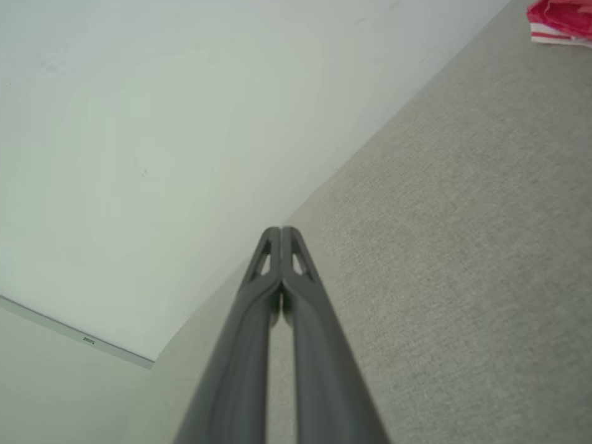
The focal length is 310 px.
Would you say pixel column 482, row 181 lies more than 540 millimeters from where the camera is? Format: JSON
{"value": false}

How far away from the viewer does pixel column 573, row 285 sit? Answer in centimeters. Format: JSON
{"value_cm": 15.2}

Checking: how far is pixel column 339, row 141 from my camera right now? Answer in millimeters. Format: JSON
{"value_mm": 611}

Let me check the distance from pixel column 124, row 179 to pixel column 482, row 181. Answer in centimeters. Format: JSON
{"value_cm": 68.4}

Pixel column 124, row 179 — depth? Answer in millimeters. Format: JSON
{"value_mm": 659}

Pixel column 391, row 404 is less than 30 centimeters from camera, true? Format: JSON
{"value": true}

